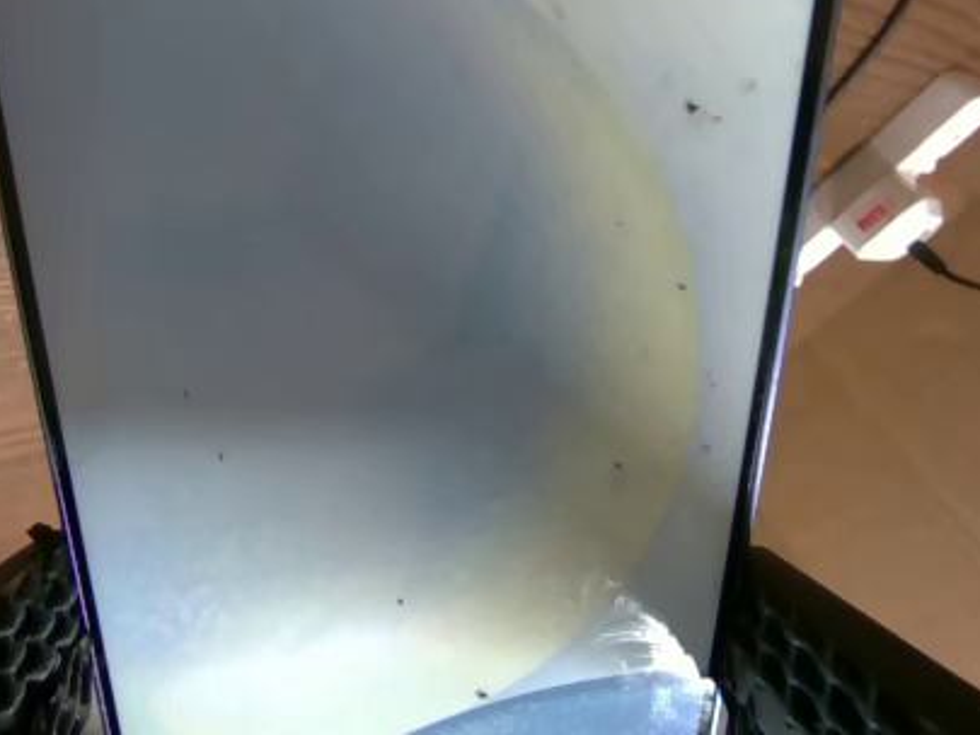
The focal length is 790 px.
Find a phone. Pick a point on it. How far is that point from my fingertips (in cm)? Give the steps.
Where the fingertips would meet: pixel (410, 579), depth ≈ 9.5 cm
Phone: pixel (402, 97), depth ≈ 7.6 cm
Ahead = object depth − fingertip depth = 7.6 − 9.5 = -1.9 cm
Right of the fingertips ≈ -0.1 cm
Down from the fingertips ≈ -5.3 cm
Total distance = √(ahead² + right² + down²) = √((-1.9)² + (-0.1)² + (-5.3)²) = 5.6 cm
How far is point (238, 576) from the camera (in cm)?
9.0
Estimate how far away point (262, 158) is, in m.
0.076
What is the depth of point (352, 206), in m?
0.078
